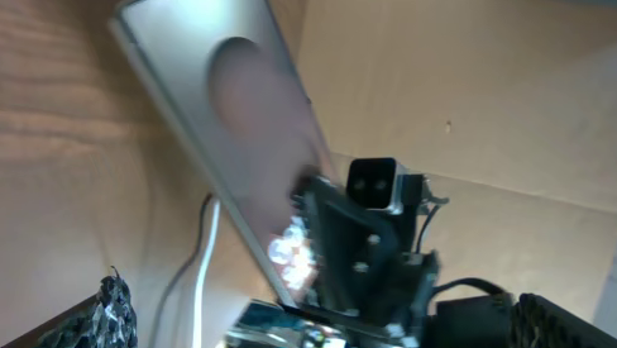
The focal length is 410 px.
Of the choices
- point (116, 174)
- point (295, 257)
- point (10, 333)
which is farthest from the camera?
point (116, 174)

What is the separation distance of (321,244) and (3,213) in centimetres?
20.5

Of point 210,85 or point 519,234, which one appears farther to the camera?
point 519,234

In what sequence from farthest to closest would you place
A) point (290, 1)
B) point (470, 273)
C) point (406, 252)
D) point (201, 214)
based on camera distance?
point (470, 273)
point (290, 1)
point (201, 214)
point (406, 252)

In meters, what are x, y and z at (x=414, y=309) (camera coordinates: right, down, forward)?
(0.061, 0.078, 0.235)

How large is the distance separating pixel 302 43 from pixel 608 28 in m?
0.639

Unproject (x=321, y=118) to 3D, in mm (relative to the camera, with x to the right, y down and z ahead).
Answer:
(32, -129, 953)

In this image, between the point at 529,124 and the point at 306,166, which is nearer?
the point at 306,166

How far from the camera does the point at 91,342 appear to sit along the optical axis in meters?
0.085

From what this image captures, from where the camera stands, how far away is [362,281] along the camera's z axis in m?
0.237

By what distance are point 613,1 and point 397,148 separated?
0.535 m

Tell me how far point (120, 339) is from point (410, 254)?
197 mm

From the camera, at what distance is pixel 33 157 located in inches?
11.10

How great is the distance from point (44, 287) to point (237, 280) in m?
0.521

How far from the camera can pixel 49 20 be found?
270 mm

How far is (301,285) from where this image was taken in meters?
0.238

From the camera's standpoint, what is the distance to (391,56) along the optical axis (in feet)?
2.950

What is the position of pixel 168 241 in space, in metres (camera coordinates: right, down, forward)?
(-0.168, 0.081, 0.507)

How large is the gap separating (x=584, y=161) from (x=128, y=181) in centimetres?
87.4

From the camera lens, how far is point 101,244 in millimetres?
376

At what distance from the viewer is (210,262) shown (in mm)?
663

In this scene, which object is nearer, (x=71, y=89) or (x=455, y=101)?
(x=71, y=89)

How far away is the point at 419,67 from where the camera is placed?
2.918 feet
